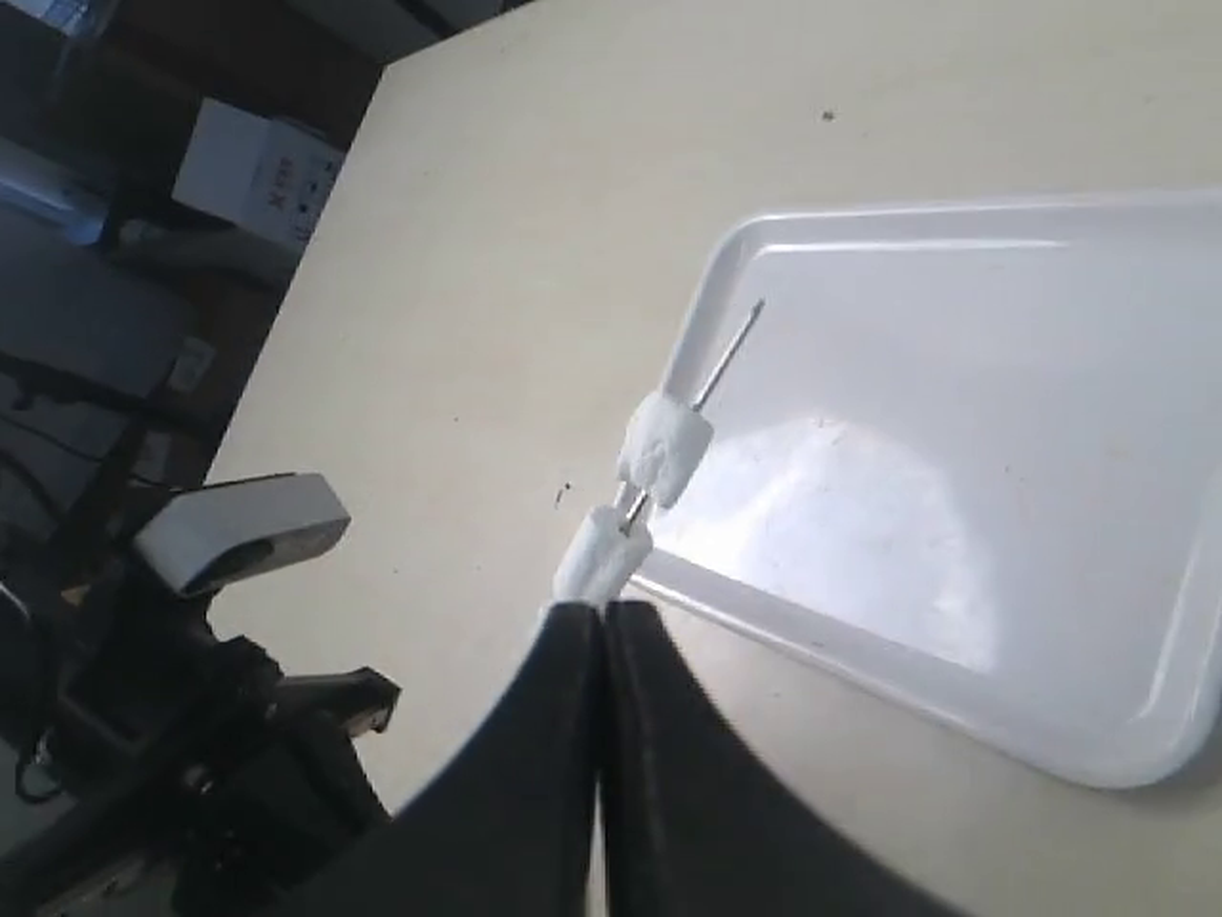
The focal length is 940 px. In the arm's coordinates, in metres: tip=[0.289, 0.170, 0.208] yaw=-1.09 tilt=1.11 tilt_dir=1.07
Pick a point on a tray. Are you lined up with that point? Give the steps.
Tray: pixel (951, 501)
Spot straight below the gripper: (1204, 808)
Gap right in the picture ~ -0.055 m
Gap up in the picture ~ 0.105 m
Picture right, in the arm's axes = (cos(yaw), sin(yaw)) = (cos(-1.09), sin(-1.09)) = (0.462, -0.887)
Picture up, in the arm's axes = (-sin(yaw), cos(yaw)) = (0.887, 0.462)
Move = gap right * picture right + gap up * picture up = -0.055 * (0.462, -0.887) + 0.105 * (0.887, 0.462) = (0.068, 0.097) m
Target = tip + move = (0.289, 0.170) + (0.068, 0.097) = (0.357, 0.267) m
Length of the move = sqrt(0.068**2 + 0.097**2) = 0.118 m
Lined up (within 0.02 m)? 0.118 >= 0.02, so no
